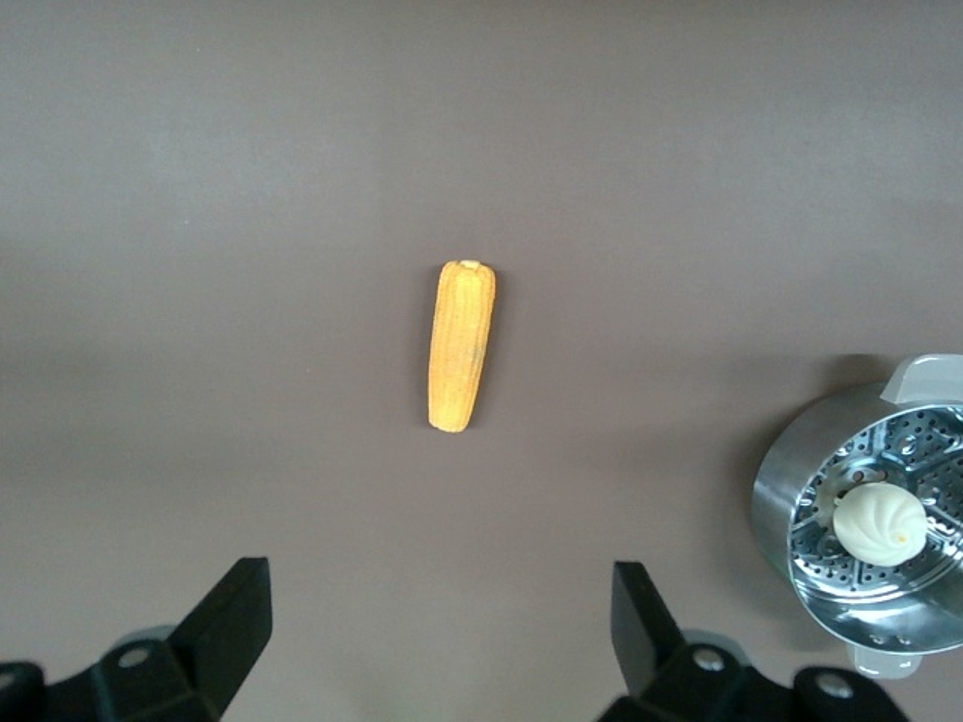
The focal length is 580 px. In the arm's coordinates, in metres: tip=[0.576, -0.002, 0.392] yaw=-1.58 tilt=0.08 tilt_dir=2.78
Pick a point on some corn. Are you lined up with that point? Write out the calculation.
Corn: at (462, 346)
Going straight down, the gripper lands at: (479, 355)
Error right in the picture ≈ -0.014 m
Error up in the picture ≈ 0.010 m
Picture right, in the arm's axes = (cos(yaw), sin(yaw)) = (cos(-1.58), sin(-1.58)) = (-0.009, -1.000)
Picture up, in the arm's axes = (-sin(yaw), cos(yaw)) = (1.000, -0.009)
Move = error right × picture right + error up × picture up = -0.014 × (-0.009, -1.000) + 0.010 × (1.000, -0.009) = (0.010, 0.014) m
New position = tip + move = (0.576, -0.002) + (0.010, 0.014) = (0.586, 0.012) m
Distance to move = √(0.010² + 0.014²) = 0.017 m
Lined up (within 0.02 m)? 0.017 < 0.02, so yes
